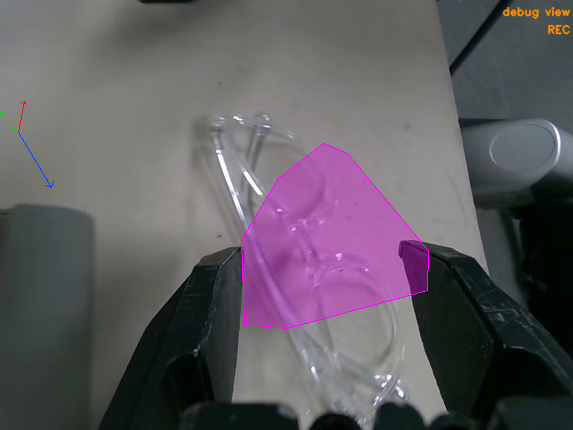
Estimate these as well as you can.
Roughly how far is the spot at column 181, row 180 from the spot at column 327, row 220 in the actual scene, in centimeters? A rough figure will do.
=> ~7 centimeters
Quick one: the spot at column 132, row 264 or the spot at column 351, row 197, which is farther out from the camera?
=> The spot at column 351, row 197
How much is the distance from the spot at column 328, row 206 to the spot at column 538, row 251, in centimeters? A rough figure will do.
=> ~26 centimeters
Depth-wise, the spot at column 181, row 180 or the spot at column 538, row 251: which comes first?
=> The spot at column 181, row 180
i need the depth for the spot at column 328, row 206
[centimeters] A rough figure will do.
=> ~16 centimeters
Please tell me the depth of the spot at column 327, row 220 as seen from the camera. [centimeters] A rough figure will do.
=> ~16 centimeters
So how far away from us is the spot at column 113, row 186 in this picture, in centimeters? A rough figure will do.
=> ~14 centimeters
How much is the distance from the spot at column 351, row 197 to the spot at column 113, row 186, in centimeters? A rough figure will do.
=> ~10 centimeters
